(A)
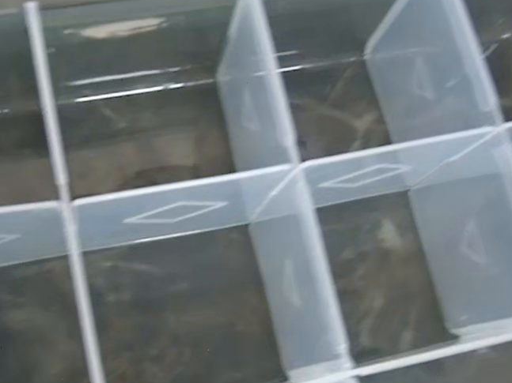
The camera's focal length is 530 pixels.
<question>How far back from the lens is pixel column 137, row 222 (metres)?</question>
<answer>0.18 meters</answer>
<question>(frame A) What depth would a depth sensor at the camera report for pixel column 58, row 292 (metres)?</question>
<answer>0.20 meters</answer>
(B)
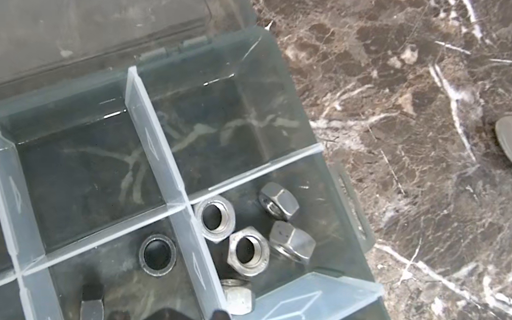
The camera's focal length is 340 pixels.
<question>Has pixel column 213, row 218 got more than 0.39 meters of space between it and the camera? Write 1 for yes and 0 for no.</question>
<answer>0</answer>
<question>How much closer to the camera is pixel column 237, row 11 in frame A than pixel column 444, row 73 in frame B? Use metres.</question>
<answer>0.09 meters</answer>
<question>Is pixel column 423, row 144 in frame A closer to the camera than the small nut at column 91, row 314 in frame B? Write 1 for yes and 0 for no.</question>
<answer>0</answer>
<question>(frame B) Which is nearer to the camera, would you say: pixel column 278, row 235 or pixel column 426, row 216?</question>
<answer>Pixel column 278, row 235</answer>
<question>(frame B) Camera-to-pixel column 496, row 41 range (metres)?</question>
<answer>0.32 meters</answer>
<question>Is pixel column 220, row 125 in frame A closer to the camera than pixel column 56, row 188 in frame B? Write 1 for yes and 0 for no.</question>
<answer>0</answer>
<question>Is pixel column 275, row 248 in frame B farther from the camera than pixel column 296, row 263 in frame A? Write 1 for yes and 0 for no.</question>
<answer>1</answer>
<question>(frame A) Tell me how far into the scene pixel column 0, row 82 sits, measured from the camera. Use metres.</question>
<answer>0.20 meters</answer>
